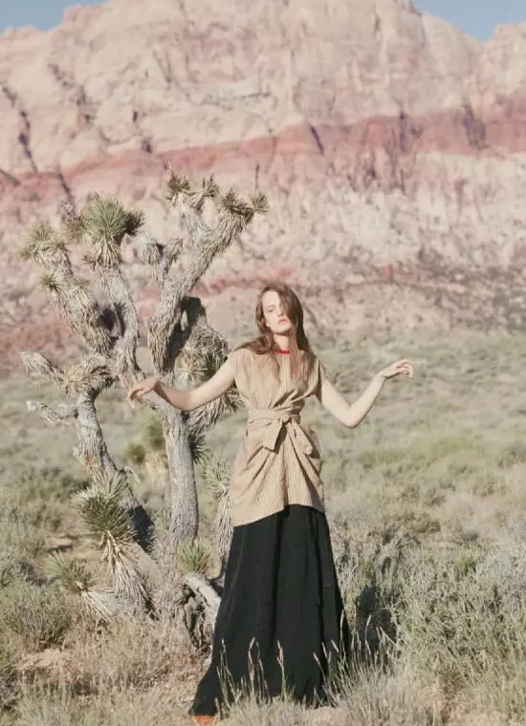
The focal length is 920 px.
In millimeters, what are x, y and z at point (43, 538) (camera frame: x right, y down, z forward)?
(-2126, 1701, 8906)

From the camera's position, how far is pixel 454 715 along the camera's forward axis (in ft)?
13.9

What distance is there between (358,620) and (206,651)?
100cm

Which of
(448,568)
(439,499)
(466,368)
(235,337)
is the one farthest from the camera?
(235,337)

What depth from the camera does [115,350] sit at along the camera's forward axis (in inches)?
224

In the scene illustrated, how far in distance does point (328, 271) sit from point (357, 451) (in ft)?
201

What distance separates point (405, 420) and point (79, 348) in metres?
44.6

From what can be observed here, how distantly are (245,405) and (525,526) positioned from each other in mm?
3461

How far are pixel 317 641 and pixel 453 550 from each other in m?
3.64

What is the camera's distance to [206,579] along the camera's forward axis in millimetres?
5301

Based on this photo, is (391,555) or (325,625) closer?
(325,625)

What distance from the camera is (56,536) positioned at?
9472 millimetres

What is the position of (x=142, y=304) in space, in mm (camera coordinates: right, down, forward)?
(-8691, -4210, 66796)

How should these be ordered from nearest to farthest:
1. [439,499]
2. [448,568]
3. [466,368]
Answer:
[448,568] < [439,499] < [466,368]

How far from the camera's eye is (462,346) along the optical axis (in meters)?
41.0

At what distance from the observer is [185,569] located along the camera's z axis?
5319 millimetres

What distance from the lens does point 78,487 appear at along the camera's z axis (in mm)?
11648

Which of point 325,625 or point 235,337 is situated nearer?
point 325,625

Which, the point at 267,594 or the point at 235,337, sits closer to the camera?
the point at 267,594

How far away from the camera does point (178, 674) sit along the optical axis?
4938 millimetres

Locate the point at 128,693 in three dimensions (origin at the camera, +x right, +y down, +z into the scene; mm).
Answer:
(-659, 1622, 4454)

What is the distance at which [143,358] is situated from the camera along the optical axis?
35.0 meters

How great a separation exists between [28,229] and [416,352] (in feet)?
114
